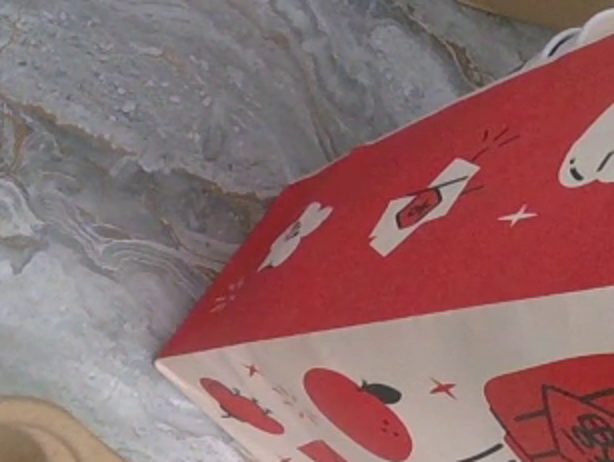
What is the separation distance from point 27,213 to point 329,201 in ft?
0.388

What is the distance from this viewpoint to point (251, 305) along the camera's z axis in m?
0.279

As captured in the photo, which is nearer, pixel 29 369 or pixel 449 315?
pixel 449 315

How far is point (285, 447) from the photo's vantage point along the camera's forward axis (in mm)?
300

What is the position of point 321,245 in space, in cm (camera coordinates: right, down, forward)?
(0.5, 0.5, 27.0)

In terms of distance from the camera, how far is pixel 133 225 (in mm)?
328

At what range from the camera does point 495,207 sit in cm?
19.5

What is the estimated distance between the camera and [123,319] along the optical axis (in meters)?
0.317

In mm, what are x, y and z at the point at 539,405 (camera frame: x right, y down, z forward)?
(52, 39, 176)

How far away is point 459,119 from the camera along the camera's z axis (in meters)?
0.257

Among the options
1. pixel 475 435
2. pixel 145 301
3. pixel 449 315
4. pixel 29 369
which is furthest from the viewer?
pixel 145 301

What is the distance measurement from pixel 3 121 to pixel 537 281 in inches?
9.03

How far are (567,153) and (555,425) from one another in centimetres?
6.3

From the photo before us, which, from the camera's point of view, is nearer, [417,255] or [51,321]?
[417,255]

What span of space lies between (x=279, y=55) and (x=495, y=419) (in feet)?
0.798

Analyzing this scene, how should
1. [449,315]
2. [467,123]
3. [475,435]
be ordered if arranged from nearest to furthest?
1. [449,315]
2. [475,435]
3. [467,123]

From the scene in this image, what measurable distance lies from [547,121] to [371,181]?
84mm

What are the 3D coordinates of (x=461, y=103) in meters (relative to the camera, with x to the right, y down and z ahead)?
(0.051, -0.042, 0.267)

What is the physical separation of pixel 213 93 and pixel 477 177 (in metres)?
0.179

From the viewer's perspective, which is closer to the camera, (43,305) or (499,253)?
(499,253)

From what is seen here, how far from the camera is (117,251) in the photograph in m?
0.321

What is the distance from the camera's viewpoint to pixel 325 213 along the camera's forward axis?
29.0 centimetres

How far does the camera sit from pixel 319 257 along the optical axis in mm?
262
